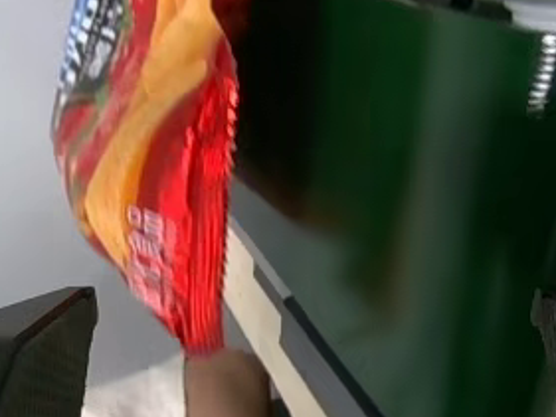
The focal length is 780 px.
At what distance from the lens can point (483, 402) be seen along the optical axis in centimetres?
13.1

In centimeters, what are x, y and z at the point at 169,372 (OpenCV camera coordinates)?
(-11.8, 17.9, 84.4)

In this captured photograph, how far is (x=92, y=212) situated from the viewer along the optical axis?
213 millimetres

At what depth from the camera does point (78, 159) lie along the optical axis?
0.238 m

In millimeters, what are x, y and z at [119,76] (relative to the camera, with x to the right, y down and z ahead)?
(-46, -39, 231)

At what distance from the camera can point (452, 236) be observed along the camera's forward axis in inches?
4.93

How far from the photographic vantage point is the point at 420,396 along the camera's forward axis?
0.140 meters

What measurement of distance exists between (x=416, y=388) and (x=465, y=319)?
20 mm

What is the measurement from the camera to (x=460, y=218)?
12.3cm

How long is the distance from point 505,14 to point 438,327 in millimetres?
52

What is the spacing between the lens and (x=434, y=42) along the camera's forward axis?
0.125 m

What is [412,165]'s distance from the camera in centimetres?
13.3

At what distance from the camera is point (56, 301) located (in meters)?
0.092

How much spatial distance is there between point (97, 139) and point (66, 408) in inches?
5.69

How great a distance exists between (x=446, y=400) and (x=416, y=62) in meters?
0.058

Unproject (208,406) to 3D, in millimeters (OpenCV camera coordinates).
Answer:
(-71, 204, 799)
